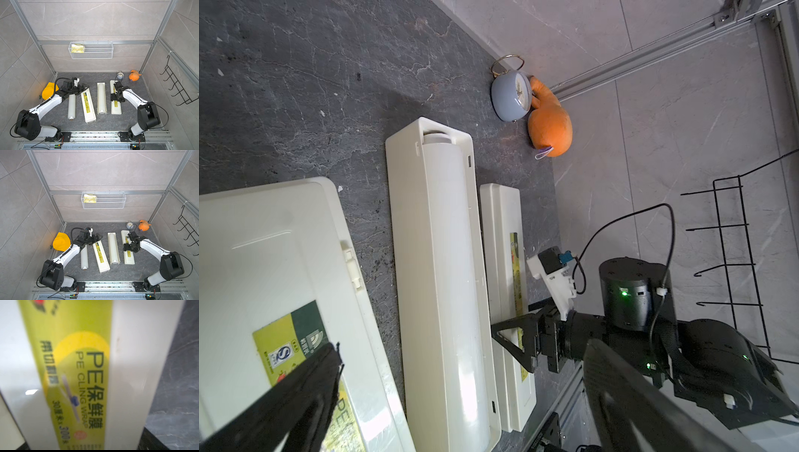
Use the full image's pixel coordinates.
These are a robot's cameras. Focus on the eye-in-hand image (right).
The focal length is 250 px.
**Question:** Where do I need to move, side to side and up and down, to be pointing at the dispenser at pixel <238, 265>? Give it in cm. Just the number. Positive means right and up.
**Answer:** -10.4, 1.6

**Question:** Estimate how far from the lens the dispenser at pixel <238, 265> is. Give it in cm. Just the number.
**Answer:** 11.7

